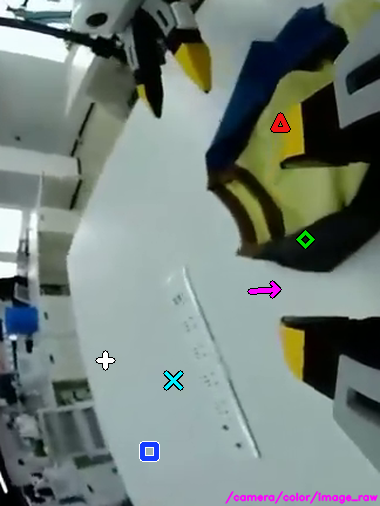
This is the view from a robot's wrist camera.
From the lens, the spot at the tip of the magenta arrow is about 9.5 inches away.
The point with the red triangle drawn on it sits 7.9 inches from the camera.
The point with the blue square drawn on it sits 15.7 inches from the camera.
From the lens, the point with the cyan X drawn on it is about 14.1 inches away.
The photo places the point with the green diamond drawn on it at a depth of 6.9 inches.
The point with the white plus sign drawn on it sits 22.6 inches from the camera.
